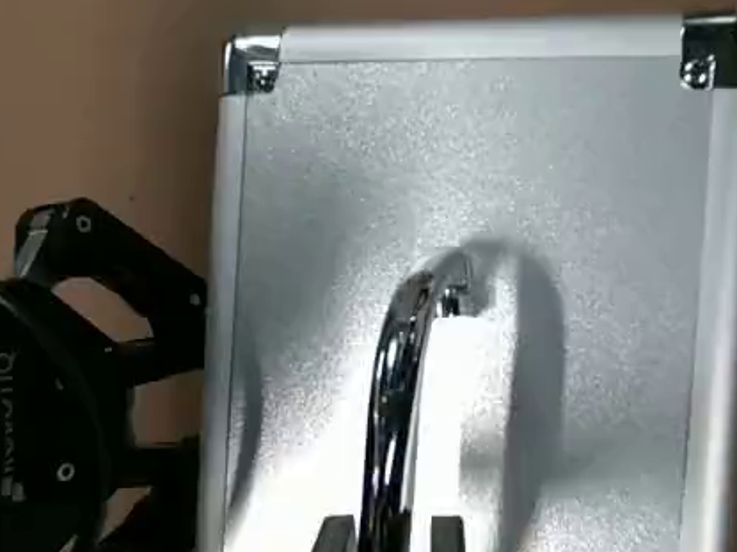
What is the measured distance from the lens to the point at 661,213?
170 mm

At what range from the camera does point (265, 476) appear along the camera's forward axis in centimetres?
20.1

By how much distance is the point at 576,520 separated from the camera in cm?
17.4

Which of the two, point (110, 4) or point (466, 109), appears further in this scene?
point (110, 4)

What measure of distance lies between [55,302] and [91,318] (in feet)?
0.72

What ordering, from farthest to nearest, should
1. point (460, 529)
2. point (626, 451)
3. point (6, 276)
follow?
point (6, 276), point (626, 451), point (460, 529)

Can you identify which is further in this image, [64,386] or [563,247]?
[64,386]

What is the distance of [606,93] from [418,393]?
0.308 ft

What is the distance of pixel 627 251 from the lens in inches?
6.79

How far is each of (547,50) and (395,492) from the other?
4.71 inches

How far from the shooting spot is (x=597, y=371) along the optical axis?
17.4 centimetres

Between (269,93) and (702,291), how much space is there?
0.13 meters

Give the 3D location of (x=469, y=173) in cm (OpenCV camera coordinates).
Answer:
(2.8, -2.8, 18.6)

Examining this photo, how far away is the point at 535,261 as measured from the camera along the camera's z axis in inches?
7.08

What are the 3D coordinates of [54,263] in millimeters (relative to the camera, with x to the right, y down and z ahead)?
(-95, -4, 219)

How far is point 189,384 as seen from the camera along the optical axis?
39.9 centimetres

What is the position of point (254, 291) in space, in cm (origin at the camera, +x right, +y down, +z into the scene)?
(-3.3, 0.5, 20.4)

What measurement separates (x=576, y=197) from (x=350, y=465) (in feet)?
0.32

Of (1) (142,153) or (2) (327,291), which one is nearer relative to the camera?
(2) (327,291)

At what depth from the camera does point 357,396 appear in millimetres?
193

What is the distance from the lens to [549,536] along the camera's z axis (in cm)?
17.6

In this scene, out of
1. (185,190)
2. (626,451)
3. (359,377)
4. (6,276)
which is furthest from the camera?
(6,276)

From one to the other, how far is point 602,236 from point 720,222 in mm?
29
